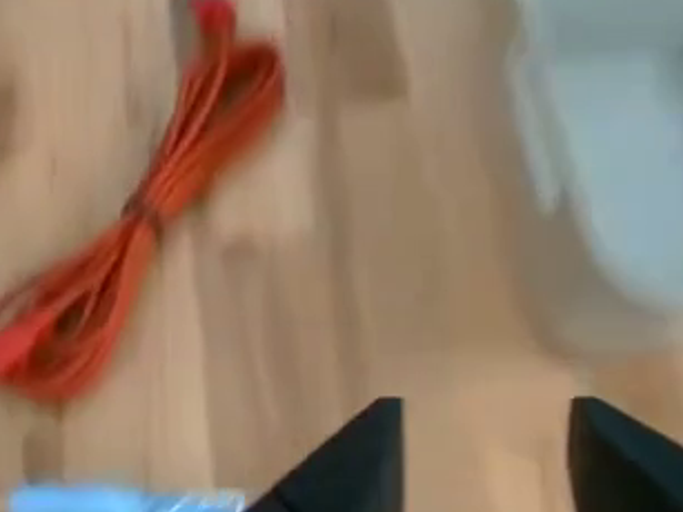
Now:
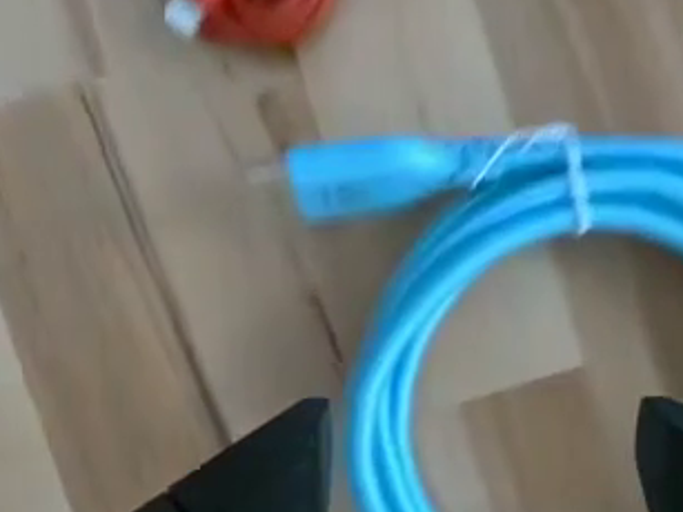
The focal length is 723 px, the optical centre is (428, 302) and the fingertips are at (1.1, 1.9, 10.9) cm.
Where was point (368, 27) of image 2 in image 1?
[125, 393]
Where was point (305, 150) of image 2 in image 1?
[33, 489]
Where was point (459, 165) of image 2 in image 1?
out of view
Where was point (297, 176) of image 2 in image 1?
[15, 510]
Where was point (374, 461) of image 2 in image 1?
out of view
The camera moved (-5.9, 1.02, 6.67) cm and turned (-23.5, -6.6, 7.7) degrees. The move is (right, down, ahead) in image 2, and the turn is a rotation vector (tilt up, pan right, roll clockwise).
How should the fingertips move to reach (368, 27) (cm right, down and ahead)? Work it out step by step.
Match in image 1: (125, 393)
Lens distortion: small
Without the rotation = (125, 393) rotated by (23.5, 6.6, -7.7) degrees = (208, 128)
Shift in x = 208 - 368 = -160 px
Pixels from centre = 208 - 428 = -220 px
Depth = (focal length · move right - pixels from centre · move ahead) / shift = (723 · (-5.9) - (-220) · 6.67) / (-160) = (-4265.7 - (-1467.4)) / (-160) = -2798.3 / (-160) = 17.5 cm
Right of the camera = (x - centre x) · depth / focal length = (368 - 428) · 17.5 / 723 = -1.5 cm
Down from the camera = (y - centre y) · depth / focal length = (27 - 302) · 17.5 / 723 = -6.7 cm
Offset = (right, down, depth) - fingertips = (-1.5, -6.7, 17.5) - (1.1, 1.9, 10.9) = (-2.6, -8.6, 6.6) cm
Between the fingers? no
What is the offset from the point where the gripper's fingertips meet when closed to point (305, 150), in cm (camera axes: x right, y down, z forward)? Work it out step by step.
Match in image 1: (33, 489)
Lens distortion: small
Without the rotation = (33, 489) rotated by (23.5, 6.6, -7.7) degrees = (153, 228)
Shift in x = 153 - 305 = -152 px
Pixels from centre = 153 - 428 = -275 px
Depth = (focal length · move right - pixels from centre · move ahead) / shift = (723 · (-5.9) - (-275) · 6.67) / (-152) = (-4265.7 - (-1834.25)) / (-152) = -2431.45 / (-152) = 16.0 cm
Right of the camera = (x - centre x) · depth / focal length = (305 - 428) · 16.0 / 723 = -2.7 cm
Down from the camera = (y - centre y) · depth / focal length = (150 - 302) · 16.0 / 723 = -3.4 cm
Offset = (right, down, depth) - fingertips = (-2.7, -3.4, 16.0) - (1.1, 1.9, 10.9) = (-3.8, -5.3, 5.1) cm
Between the fingers? no
